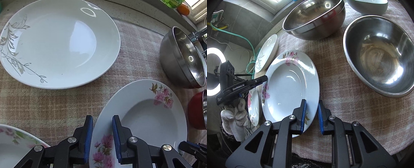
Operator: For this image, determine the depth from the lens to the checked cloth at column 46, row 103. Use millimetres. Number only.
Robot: 124
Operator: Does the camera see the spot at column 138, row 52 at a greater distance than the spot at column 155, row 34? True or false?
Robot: False.
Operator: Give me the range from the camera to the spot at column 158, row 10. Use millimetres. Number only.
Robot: 326
